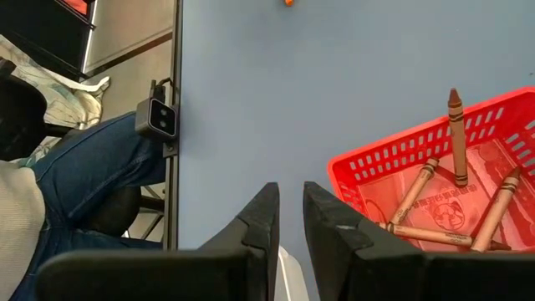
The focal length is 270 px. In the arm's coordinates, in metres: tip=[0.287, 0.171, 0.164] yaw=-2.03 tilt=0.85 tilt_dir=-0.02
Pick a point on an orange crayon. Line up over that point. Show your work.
Orange crayon: at (428, 170)
Going straight down, the gripper lands at: (356, 231)
Offset right in the picture ≈ 0.067 m
Offset up in the picture ≈ 0.048 m
Picture right, in the arm's axes = (cos(yaw), sin(yaw)) = (cos(-2.03), sin(-2.03)) = (-0.443, -0.896)
Picture up, in the arm's axes = (-sin(yaw), cos(yaw)) = (0.896, -0.443)
Move = offset right × picture right + offset up × picture up = 0.067 × (-0.443, -0.896) + 0.048 × (0.896, -0.443) = (0.013, -0.081) m
Target = tip + move = (0.287, 0.171) + (0.013, -0.081) = (0.300, 0.090) m
Distance to move = √(0.013² + (-0.081)²) = 0.082 m
Lined up before the move (within 0.02 m)? 0.082 ≥ 0.02, so no
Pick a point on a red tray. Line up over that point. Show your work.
Red tray: at (372, 171)
Going straight down, the gripper lands at: (356, 231)
Offset right in the picture ≈ 0.023 m
Offset up in the picture ≈ 0.049 m
Picture right, in the arm's axes = (cos(yaw), sin(yaw)) = (cos(-2.03), sin(-2.03)) = (-0.443, -0.896)
Picture up, in the arm's axes = (-sin(yaw), cos(yaw)) = (0.896, -0.443)
Move = offset right × picture right + offset up × picture up = 0.023 × (-0.443, -0.896) + 0.049 × (0.896, -0.443) = (0.034, -0.042) m
Target = tip + move = (0.287, 0.171) + (0.034, -0.042) = (0.321, 0.129) m
Distance to move = √(0.034² + (-0.042)²) = 0.054 m
Lined up before the move (within 0.02 m)? 0.054 ≥ 0.02, so no
